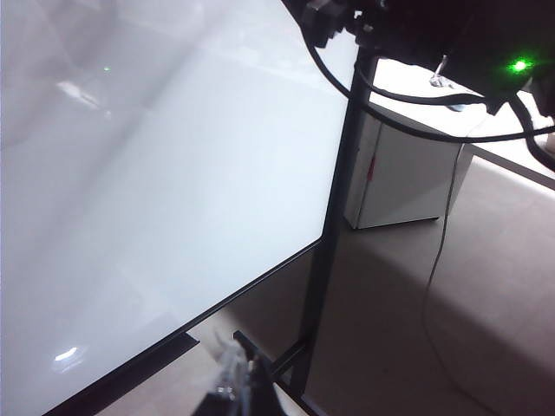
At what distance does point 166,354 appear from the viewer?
0.53 metres

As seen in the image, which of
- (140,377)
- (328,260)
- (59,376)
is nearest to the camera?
(59,376)

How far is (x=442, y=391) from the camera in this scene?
1256mm

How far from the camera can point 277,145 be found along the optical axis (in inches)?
21.10

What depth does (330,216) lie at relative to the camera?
0.74 meters

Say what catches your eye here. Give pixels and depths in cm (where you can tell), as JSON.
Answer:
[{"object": "thin cord", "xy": [438, 251]}, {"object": "black stand post", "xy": [334, 217], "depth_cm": 74.2}]

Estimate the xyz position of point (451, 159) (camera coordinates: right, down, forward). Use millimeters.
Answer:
(744, -220, 1767)

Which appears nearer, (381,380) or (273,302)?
(381,380)

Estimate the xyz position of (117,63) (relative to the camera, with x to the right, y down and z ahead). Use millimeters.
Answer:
(-142, -123, 335)

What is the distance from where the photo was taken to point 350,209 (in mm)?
1910

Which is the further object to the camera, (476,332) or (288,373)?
(476,332)

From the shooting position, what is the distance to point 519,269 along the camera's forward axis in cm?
174.8

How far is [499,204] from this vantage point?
85.12 inches

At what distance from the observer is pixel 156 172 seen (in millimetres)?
412

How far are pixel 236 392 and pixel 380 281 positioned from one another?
1.63 m

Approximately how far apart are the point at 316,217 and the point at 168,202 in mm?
326

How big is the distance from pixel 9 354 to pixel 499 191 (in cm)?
241.8

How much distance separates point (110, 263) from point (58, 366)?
5.09 inches
